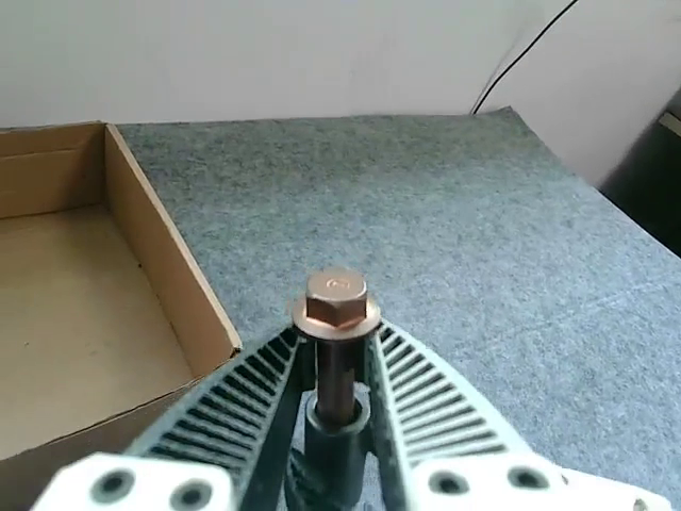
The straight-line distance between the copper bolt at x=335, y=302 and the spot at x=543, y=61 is 25.8 inches.
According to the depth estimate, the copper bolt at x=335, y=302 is 4.6 inches from the camera.
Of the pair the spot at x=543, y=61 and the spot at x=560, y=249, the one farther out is the spot at x=543, y=61.
